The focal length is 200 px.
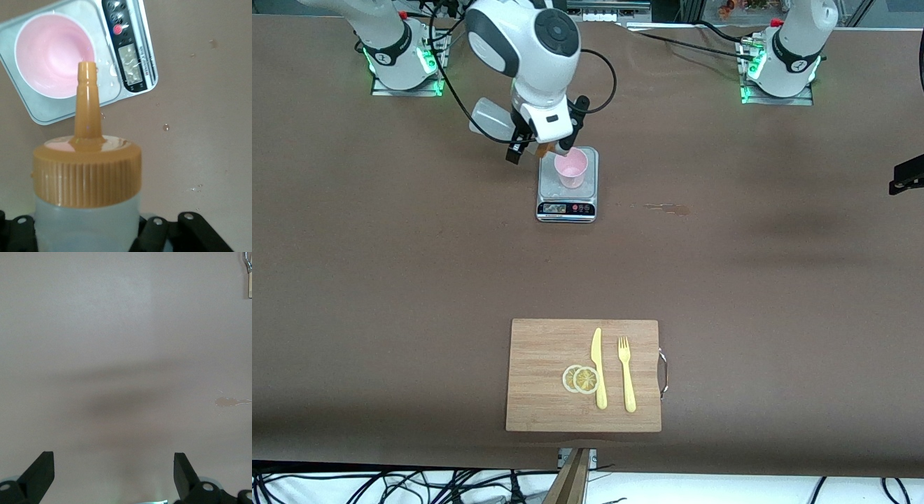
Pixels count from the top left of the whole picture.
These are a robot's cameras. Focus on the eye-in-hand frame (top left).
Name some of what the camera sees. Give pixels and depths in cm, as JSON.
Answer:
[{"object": "cup", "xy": [54, 55], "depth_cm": 24.9}, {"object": "orange nozzle cap", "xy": [86, 183], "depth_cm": 13.9}]

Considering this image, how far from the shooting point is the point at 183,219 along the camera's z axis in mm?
105

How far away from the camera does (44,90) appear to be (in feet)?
0.639

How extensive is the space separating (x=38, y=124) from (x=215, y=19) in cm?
31.6

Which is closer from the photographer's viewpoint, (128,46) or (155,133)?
(128,46)

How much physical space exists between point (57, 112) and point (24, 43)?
13.0 centimetres

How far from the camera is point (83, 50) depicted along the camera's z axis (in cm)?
25.6

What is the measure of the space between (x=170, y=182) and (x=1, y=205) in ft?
1.151

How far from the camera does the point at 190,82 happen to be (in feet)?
1.091

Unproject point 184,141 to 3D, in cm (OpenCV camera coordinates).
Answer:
(10.5, 2.9, 37.5)

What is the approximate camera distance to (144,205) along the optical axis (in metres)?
0.429

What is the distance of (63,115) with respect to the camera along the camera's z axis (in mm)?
298

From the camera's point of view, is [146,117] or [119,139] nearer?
[146,117]

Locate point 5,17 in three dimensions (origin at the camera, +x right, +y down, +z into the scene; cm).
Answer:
(-16.6, -15.0, 26.6)

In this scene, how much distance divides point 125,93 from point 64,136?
0.133 meters

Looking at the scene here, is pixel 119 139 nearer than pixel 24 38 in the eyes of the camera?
No

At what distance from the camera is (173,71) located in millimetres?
323

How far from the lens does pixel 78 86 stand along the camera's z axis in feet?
0.802
